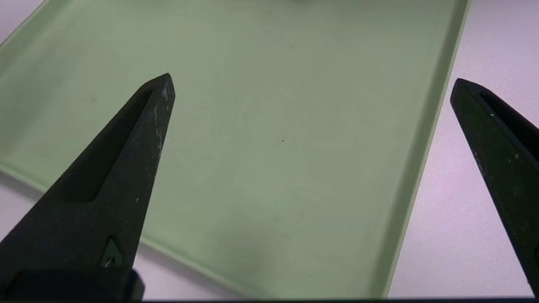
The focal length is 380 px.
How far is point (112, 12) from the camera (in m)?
0.265
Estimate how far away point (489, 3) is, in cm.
31.8
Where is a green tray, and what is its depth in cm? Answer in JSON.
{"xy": [305, 52], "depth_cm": 27.1}
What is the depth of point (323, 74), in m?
0.266
